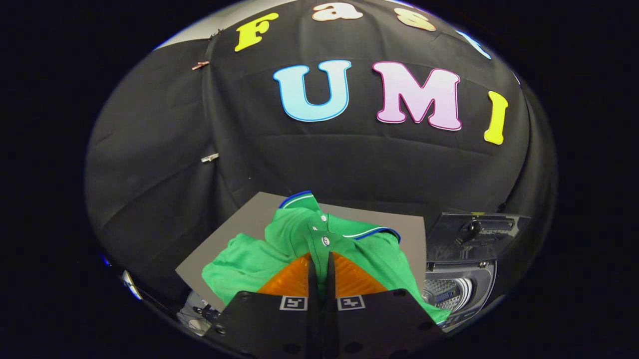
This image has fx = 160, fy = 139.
Could you estimate how far the spot at pixel (309, 67) is from the camera? In millimeters, please. 525 millimeters
From this vantage point, how far off is the spot at pixel (210, 85)? In millimeters, please. 679 millimeters
How far is the spot at pixel (321, 190) away from the spot at pixel (366, 117)? In millimeters, please. 483 millimeters
In this picture, how far from the camera is the spot at pixel (321, 190)? In millimeters, please. 876 millimeters
Estimate depth: the spot at pixel (273, 94). In millimeters, please. 660 millimeters
So how far away from us is the spot at pixel (346, 129) in this picture? In millimeters, please. 660 millimeters
What's the depth to the spot at pixel (366, 117)? In millimeters, please. 603 millimeters
